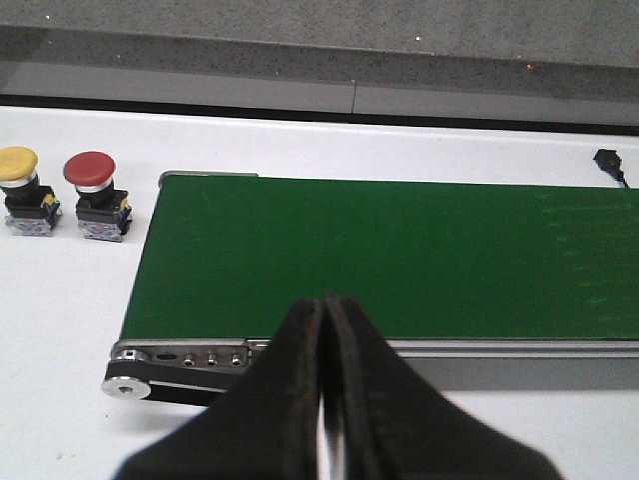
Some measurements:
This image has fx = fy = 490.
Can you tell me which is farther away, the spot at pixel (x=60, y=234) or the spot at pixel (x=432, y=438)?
The spot at pixel (x=60, y=234) is the farther one.
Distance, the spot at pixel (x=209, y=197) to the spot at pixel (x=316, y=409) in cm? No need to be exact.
Estimated: 32 cm.
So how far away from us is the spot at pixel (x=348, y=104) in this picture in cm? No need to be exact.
The camera is 57 cm from the spot at pixel (x=348, y=104).
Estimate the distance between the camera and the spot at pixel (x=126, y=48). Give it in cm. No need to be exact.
It's 52 cm away.
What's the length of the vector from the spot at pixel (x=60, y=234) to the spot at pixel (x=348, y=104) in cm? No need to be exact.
It comes to 33 cm.
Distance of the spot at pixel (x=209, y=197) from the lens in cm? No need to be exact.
About 39 cm.
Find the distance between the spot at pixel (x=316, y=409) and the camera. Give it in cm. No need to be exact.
8 cm from the camera.
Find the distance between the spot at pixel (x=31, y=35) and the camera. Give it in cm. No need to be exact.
Maybe 50 cm.
